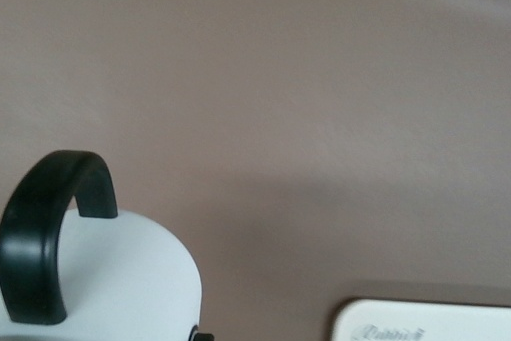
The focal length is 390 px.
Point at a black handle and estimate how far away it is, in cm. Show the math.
Location: (64, 174)
Edge pixels: (9, 315), (90, 152)
Size in pixels = √((90 − 9)² + (315 − 152)²) = 182 px
Physical size ≈ 5.5 cm
Distance = focal length × physical size / size in pixels = 390 × 5.5 / 182 = 11.8 cm
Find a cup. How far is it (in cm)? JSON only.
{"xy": [93, 296], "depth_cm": 12.6}
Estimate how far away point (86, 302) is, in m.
0.124
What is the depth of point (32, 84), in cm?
37.4
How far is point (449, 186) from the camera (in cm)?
43.7
